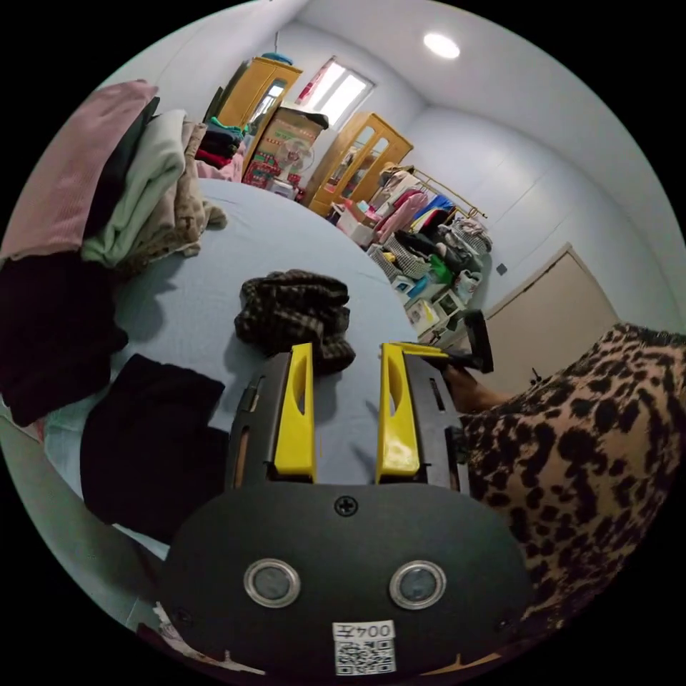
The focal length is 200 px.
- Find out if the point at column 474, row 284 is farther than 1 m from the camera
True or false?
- True
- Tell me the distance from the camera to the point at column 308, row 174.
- 3.0 m
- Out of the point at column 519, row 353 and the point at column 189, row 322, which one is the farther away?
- The point at column 519, row 353
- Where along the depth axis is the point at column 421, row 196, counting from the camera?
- 2.4 m
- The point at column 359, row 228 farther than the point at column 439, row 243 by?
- 0.6 m
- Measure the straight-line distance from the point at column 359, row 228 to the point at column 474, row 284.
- 1.9 m
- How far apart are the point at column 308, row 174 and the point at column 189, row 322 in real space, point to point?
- 4.2 m
